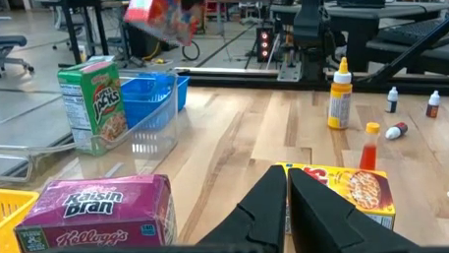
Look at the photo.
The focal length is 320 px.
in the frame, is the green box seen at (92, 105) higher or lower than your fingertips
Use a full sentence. The green box seen at (92, 105) is higher in the frame.
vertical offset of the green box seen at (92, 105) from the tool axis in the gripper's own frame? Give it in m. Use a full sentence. The gripper's vertical error to the green box seen at (92, 105), expressed in its own frame, is 0.075 m down.
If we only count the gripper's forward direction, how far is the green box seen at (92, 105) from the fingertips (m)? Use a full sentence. Projected onto the approach axis, the distance from the fingertips to the green box seen at (92, 105) comes to 0.340 m.
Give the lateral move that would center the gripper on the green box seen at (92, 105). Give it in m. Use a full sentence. Laterally, the green box seen at (92, 105) lies away from the gripper tips by 0.248 m to the left.
